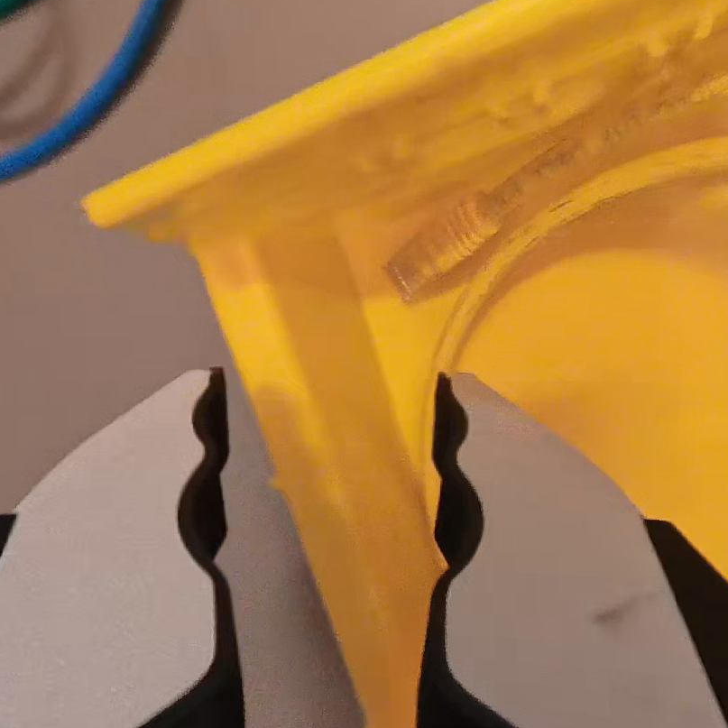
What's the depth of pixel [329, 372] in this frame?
18.5 centimeters
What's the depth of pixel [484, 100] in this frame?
11.5 centimeters
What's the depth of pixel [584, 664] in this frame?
7.3 centimeters
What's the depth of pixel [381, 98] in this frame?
10.1 centimeters
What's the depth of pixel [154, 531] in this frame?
8.7 centimeters
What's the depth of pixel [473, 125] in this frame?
12.7 centimeters
